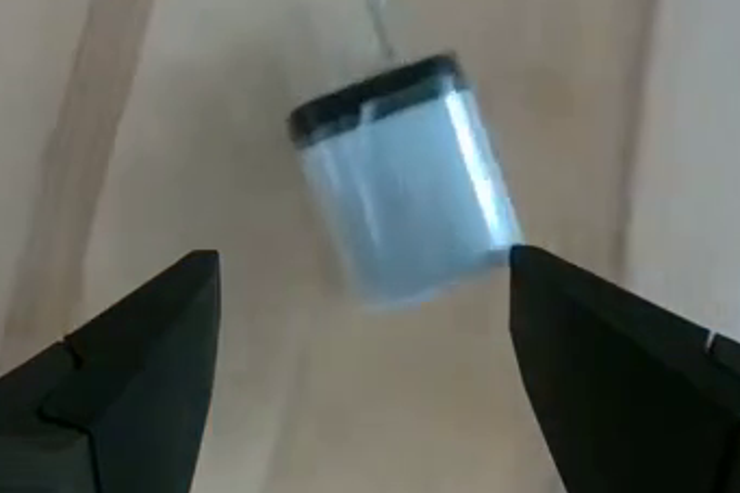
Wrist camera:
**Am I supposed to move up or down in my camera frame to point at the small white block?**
In this camera frame, the fingers aim at the small white block once they move up.

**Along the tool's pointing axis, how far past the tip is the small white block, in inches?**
Depth-wise, along the approach, the small white block lies in front of the fingers by 0.3 in.

